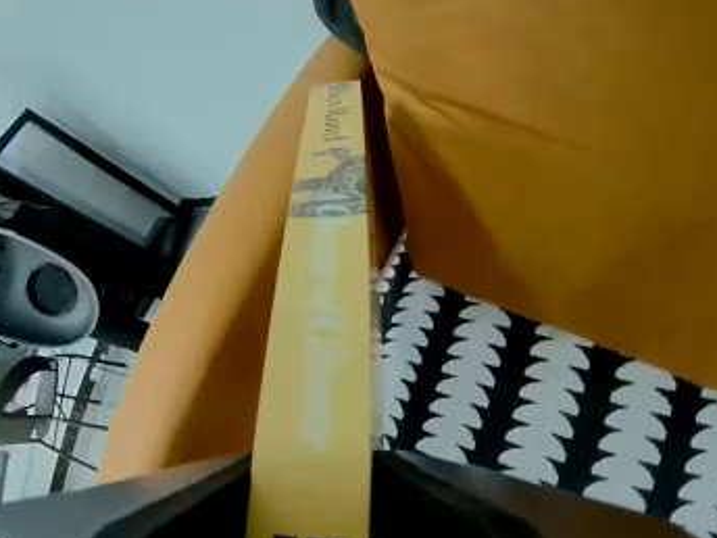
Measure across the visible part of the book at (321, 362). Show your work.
Physical span ≈ 3.5 cm
Opposite edges: (265, 359), (377, 366)
Span in the image = √((377 − 265)² + (366 − 359)²) = 112 px
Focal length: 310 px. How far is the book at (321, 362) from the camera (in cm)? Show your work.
Distance = focal length × physical span ÷ span in the image = 310 × 3.5 ÷ 112 = 9.7 cm
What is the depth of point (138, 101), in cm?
74.3
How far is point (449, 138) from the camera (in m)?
0.188
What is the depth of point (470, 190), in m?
0.202
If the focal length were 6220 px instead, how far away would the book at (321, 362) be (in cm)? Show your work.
Distance = focal length × physical span ÷ span in the image = 6220 × 3.5 ÷ 112 = 194.4 cm
